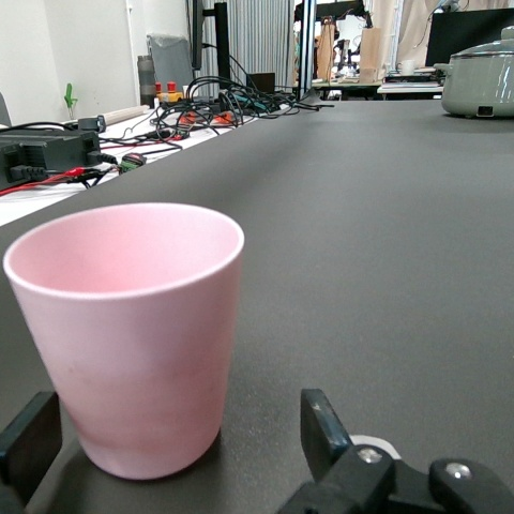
Query: Quick one: gripper-relative move to the cup at (124, 333), all three components? No need to be exact. Spell it out.
Result: Eleven millimetres left / forty-eight millimetres up / fifty-three millimetres back.
